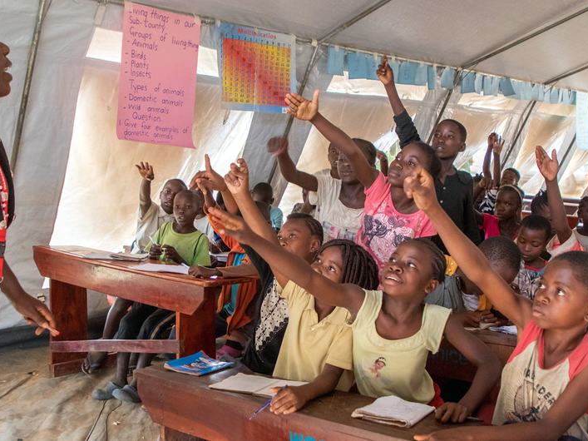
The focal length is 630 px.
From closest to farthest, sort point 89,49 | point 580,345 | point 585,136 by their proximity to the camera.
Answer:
point 580,345, point 89,49, point 585,136

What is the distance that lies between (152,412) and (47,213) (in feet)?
8.09

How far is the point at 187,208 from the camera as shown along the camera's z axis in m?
4.24

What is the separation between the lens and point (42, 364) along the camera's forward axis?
434 cm

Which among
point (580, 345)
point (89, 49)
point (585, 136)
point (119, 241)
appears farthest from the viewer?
point (585, 136)

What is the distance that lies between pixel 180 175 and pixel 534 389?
12.2 feet

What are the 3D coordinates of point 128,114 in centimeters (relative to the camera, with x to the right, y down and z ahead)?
(-102, -65, 388)

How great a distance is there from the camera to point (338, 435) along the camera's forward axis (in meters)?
1.74

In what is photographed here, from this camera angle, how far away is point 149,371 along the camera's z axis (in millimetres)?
2246

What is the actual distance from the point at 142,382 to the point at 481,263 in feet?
4.10

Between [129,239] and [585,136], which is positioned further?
[585,136]

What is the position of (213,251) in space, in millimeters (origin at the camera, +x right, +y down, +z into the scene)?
(-635, 246, 4973)

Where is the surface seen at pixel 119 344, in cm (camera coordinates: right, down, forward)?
(-100, 71, 362)

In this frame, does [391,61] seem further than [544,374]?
Yes

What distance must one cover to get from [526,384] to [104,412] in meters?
2.44

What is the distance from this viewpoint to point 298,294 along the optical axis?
2.55m

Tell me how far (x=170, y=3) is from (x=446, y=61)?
2.89 meters

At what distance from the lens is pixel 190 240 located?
4251mm

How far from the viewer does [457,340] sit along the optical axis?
7.37 ft

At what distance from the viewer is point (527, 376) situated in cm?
203

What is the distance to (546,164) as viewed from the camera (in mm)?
3153

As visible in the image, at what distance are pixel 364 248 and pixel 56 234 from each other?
8.93ft

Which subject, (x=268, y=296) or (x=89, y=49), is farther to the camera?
(x=89, y=49)
